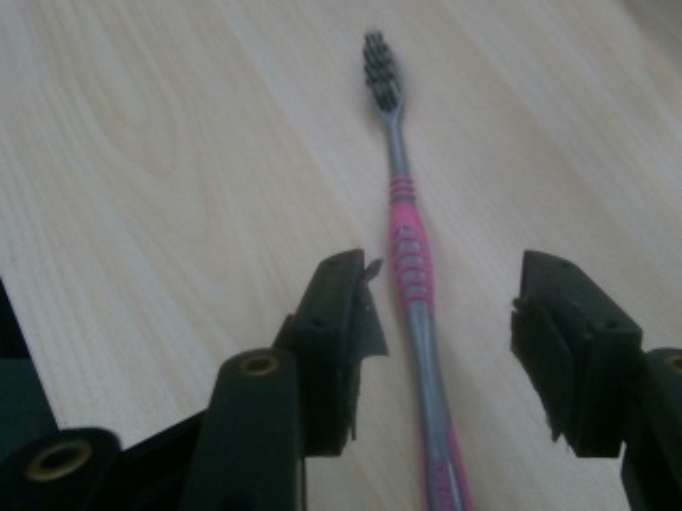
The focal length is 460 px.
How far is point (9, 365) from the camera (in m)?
0.154
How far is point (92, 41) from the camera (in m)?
0.178
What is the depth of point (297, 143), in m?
0.171
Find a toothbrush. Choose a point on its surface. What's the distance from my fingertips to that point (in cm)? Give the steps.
Where the fingertips would meet: pixel (436, 291), depth ≈ 11.2 cm
Toothbrush: pixel (412, 258), depth ≈ 15.5 cm
Forward = object depth − fingertip depth = 15.5 − 11.2 = 4.3 cm
Right of the fingertips ≈ -0.4 cm
Down from the fingertips ≈ -0.8 cm
Straight-line distance = √(forward² + right² + down²) = √(4.3² + (-0.4)² + (-0.8)²) = 4.4 cm
